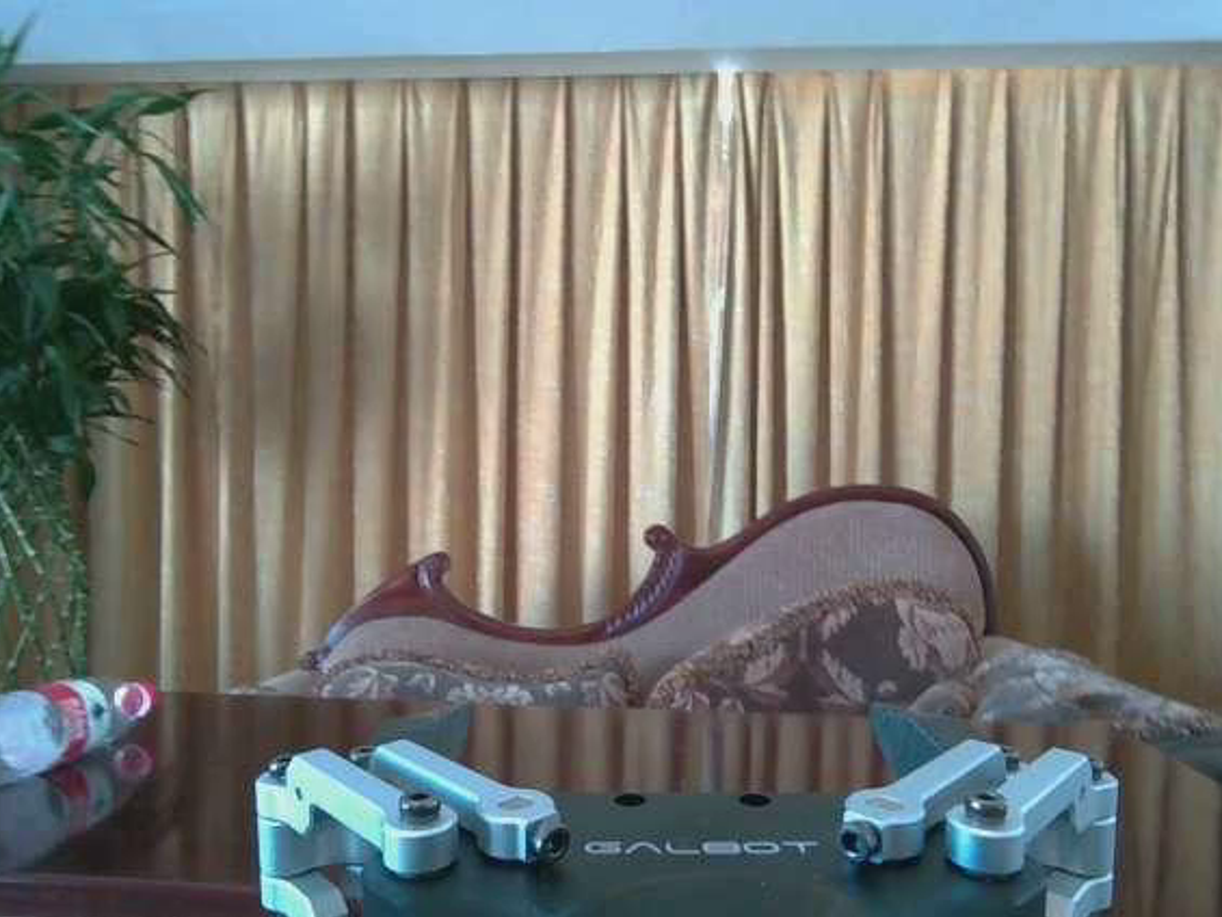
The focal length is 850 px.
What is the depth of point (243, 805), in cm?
61.4
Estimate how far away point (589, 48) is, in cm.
234.7
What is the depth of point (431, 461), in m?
2.70
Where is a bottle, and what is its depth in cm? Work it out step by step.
Pixel: (7, 736)
Opposite edges: (39, 686), (58, 761)
Size in the image = sqrt((58 - 39)^2 + (761 - 686)^2) = 77 px
True size: about 6.3 cm
Depth = focal length * true size / size in the image = 850 * 6.3 / 77 = 69.5 cm
